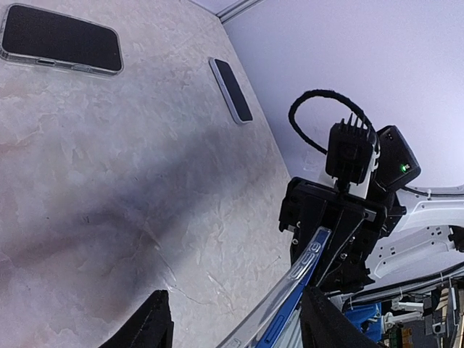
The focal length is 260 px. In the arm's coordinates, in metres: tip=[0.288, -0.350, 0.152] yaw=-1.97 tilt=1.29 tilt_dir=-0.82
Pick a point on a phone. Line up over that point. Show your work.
Phone: at (39, 36)
Where the gripper would land: (87, 302)
Gap right in the image ≈ -0.145 m
Gap up in the image ≈ 0.203 m
Image right, in the arm's axes = (cos(yaw), sin(yaw)) = (cos(-1.97), sin(-1.97)) = (-0.389, -0.921)
Image up, in the arm's axes = (-sin(yaw), cos(yaw)) = (0.921, -0.389)
Move = gap right · image right + gap up · image up = -0.145 · (-0.389, -0.921) + 0.203 · (0.921, -0.389) = (0.243, 0.055) m
Target = tip + move = (0.288, -0.350) + (0.243, 0.055) = (0.531, -0.295) m
Length of the move = √(0.243² + 0.055²) = 0.249 m
Lined up before the move (within 0.02 m)? 0.249 ≥ 0.02, so no
